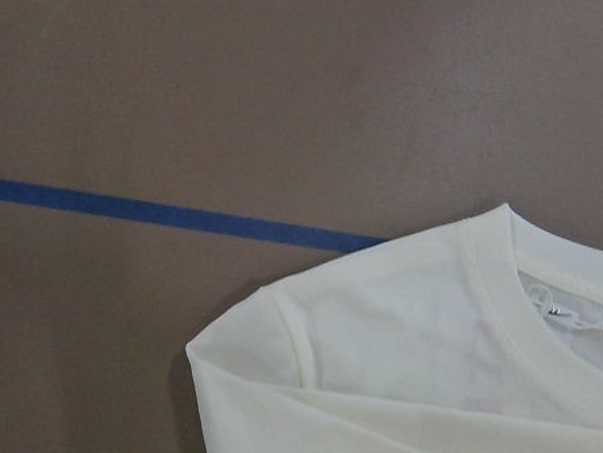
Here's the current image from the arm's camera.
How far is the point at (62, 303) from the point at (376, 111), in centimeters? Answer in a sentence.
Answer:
I get 18.2 centimetres.
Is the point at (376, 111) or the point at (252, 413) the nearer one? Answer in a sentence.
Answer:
It's the point at (252, 413).
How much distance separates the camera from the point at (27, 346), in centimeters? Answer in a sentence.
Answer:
It's about 27.2 centimetres away.
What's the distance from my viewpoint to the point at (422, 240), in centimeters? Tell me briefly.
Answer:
31.6 centimetres.
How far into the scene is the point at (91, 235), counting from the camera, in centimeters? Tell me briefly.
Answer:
Close to 28.9 centimetres.
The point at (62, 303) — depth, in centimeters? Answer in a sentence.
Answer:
It's 27.9 centimetres away.
